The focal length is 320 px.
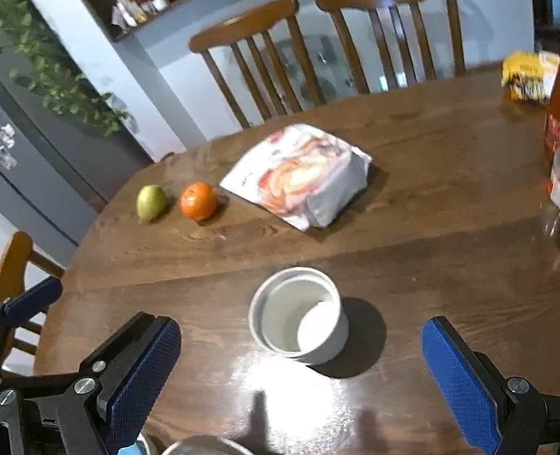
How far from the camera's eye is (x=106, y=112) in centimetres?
127.5

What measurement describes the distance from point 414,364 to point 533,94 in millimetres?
425

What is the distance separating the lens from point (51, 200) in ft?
4.009

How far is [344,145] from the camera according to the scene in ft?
1.319

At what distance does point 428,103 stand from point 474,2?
0.985m

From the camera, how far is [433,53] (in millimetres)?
1096

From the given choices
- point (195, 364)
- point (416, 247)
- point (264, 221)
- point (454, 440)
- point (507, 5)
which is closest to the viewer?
point (454, 440)

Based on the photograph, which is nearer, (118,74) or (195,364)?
(195,364)

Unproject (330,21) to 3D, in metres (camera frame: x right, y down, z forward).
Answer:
(0.189, -0.841, 1.084)

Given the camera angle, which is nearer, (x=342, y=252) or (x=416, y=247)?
(x=416, y=247)

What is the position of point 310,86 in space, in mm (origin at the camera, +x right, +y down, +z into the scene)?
(105, -523, 1092)

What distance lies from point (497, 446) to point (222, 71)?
1.494 m

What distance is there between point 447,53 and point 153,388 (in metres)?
1.484

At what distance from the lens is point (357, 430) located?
9.19 inches

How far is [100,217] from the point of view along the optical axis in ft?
2.290

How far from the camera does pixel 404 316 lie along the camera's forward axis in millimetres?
280

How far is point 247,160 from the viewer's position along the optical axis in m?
0.521

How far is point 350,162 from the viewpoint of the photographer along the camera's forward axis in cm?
35.4

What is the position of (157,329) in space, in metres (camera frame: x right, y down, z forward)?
(-0.045, 0.037, 0.106)

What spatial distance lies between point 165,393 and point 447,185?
430 millimetres

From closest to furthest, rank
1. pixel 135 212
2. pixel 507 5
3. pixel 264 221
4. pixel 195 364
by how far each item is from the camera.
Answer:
pixel 195 364 < pixel 264 221 < pixel 135 212 < pixel 507 5

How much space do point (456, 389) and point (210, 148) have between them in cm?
63.1

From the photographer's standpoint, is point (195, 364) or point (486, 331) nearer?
point (486, 331)
